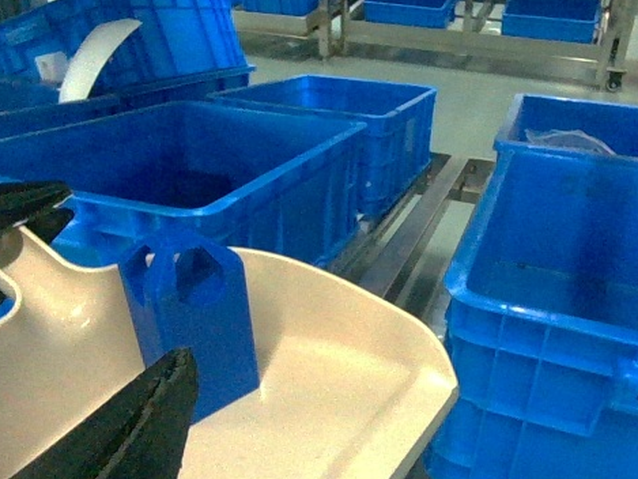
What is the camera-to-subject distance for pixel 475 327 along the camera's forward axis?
33.3cm

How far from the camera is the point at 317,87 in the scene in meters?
1.18

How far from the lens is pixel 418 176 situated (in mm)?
1064

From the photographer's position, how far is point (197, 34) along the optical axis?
3.671ft

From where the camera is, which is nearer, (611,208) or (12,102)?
(611,208)

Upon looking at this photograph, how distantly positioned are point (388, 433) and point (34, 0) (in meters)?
1.31

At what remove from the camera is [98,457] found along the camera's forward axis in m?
0.07

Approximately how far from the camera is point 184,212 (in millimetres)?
447

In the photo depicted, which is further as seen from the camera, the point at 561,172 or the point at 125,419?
the point at 561,172

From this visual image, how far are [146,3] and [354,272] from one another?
2.097ft

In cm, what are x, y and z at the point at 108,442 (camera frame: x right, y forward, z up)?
(-2.8, 7.5, -2.7)

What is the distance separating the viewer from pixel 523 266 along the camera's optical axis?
29.08 inches

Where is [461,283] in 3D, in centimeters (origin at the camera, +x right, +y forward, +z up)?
(9.2, 34.5, -2.9)

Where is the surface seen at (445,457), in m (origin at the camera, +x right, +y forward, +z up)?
(0.091, 0.382, -0.157)

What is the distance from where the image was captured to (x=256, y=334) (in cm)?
31.0

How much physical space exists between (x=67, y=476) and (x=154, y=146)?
81.6 cm

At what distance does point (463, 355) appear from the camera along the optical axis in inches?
13.66

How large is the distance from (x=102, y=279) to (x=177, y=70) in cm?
86.0

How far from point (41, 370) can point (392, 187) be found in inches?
28.13

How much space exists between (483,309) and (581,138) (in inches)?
27.61

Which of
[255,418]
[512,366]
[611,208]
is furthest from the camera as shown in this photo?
[611,208]

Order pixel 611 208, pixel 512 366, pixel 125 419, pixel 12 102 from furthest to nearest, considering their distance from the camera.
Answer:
pixel 12 102
pixel 611 208
pixel 512 366
pixel 125 419

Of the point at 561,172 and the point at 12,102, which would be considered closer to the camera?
the point at 561,172
